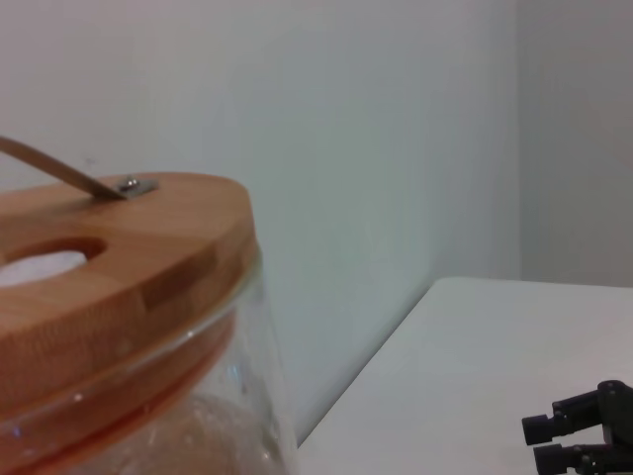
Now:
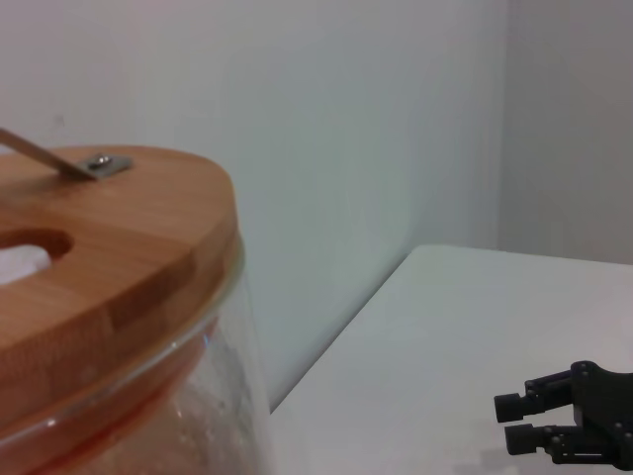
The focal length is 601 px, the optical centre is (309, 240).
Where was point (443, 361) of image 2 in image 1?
[470, 390]
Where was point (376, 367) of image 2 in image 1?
[402, 398]
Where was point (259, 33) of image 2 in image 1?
[275, 73]
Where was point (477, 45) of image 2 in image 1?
[488, 80]
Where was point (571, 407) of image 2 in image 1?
[600, 426]
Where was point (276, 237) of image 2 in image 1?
[297, 269]
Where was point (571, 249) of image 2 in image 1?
[596, 278]
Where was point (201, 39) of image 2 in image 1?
[220, 80]
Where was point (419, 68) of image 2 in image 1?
[432, 104]
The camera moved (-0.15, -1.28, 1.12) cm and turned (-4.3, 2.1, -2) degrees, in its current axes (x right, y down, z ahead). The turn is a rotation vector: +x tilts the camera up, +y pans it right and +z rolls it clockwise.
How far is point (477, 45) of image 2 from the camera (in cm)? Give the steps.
Match in image 1: (488, 80)
Lens distortion: small
Corrected for the turn = (488, 80) rotated by (4.3, -2.1, 2) degrees = (474, 39)
Shift in y = 39 - 45 = -6 px, too small to triangulate
Depth by eye ≈ 88.6 cm
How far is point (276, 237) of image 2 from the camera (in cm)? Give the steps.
Match in image 1: (297, 269)
Lens distortion: small
Corrected for the turn = (297, 269) rotated by (4.3, -2.1, 2) degrees = (275, 223)
Shift in y = 223 - 237 = -14 px
Pixels from centre = 223 - 240 = -17 px
Depth = (focal length * move down - pixels from centre * move ahead) / shift = (601 * (-1.28) - (-17) * 1.12) / (-14) = (-769.28 - (-19.04)) / (-14) = -750.24 / (-14) = 53.6 cm
